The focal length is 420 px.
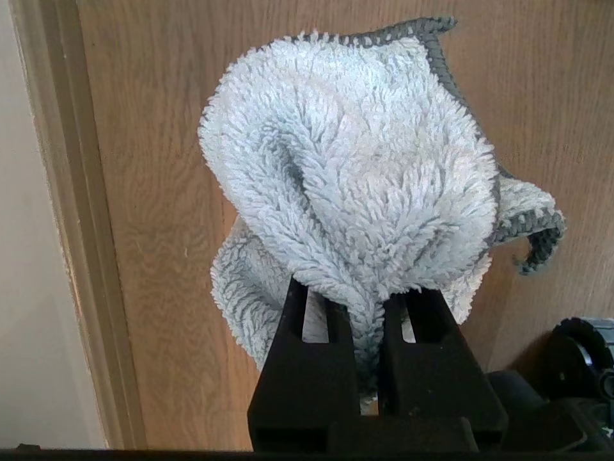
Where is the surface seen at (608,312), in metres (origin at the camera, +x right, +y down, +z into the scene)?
(0.396, 0.107, 0.535)

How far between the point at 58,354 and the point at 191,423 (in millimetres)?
268

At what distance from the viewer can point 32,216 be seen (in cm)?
39.1

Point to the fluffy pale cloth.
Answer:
[350, 173]

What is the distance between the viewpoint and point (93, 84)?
0.441 m

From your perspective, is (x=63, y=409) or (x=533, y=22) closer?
(x=533, y=22)

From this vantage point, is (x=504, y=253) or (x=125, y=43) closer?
(x=125, y=43)

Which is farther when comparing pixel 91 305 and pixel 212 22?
pixel 91 305

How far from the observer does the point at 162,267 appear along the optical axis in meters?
0.529

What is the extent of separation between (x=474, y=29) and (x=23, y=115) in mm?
427

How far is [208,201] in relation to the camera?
49.3 centimetres

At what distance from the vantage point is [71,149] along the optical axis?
0.419 metres

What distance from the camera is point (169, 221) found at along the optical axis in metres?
0.504

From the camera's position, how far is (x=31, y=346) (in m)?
0.407

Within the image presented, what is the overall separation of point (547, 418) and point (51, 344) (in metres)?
0.490

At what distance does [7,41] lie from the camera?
0.348m

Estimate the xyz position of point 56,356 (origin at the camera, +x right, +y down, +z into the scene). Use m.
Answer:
(-0.267, 0.135, 0.447)

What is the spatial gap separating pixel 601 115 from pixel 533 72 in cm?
9.3
